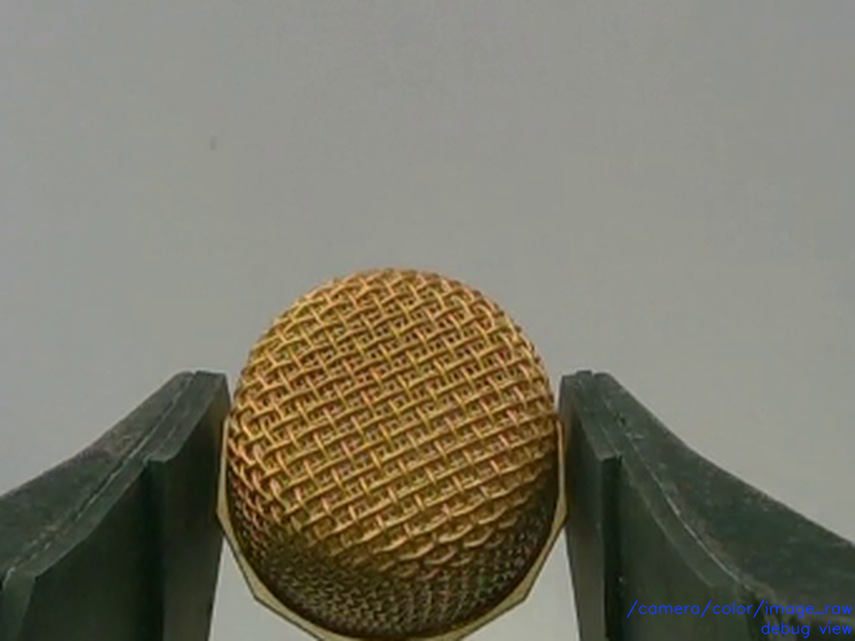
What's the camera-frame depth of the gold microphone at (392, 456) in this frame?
0.141 m
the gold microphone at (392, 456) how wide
0.052 m
